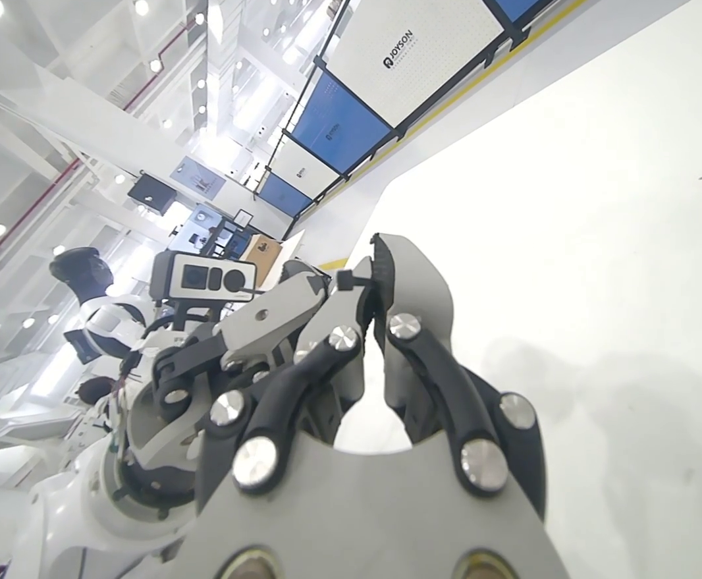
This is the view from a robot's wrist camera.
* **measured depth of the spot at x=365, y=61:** 2.05 m.
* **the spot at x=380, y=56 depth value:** 1.96 m.
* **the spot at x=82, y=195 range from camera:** 4.49 m.
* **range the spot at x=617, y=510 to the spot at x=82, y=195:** 5.88 m.
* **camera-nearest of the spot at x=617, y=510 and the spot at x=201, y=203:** The spot at x=617, y=510.
